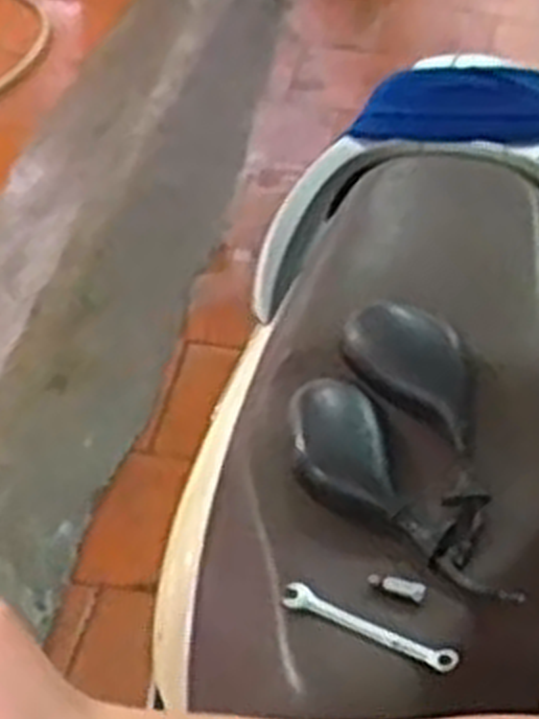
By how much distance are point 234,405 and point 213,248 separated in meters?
1.57

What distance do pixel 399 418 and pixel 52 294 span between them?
54.57 inches

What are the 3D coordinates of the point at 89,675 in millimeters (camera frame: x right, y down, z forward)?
(-275, 482, 1907)

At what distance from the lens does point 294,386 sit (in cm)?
119.2

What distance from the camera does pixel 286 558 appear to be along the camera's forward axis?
1.05 metres

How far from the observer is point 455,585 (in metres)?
1.01

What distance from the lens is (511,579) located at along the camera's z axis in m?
1.05

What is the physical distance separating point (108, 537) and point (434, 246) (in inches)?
38.90

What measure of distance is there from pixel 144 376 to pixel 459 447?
1276 mm

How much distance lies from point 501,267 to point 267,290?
245 millimetres

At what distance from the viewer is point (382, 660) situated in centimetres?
96.8

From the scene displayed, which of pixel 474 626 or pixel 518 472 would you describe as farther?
pixel 518 472

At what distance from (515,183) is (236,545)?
0.50 m

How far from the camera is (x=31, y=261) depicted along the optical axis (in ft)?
8.24

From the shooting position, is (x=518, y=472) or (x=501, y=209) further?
(x=501, y=209)

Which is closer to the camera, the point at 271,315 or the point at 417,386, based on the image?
the point at 417,386

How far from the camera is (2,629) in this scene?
0.51m

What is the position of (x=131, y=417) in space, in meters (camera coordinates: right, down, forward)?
(-0.245, 0.105, 2.275)

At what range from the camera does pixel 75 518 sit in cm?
213.8

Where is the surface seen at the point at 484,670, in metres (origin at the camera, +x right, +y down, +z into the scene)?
(0.168, 0.243, 0.954)

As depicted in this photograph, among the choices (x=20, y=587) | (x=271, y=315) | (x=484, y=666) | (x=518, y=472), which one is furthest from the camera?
(x=20, y=587)

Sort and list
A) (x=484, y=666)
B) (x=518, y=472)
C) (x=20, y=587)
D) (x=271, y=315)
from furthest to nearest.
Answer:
(x=20, y=587), (x=271, y=315), (x=518, y=472), (x=484, y=666)

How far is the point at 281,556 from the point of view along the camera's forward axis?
105.6 centimetres
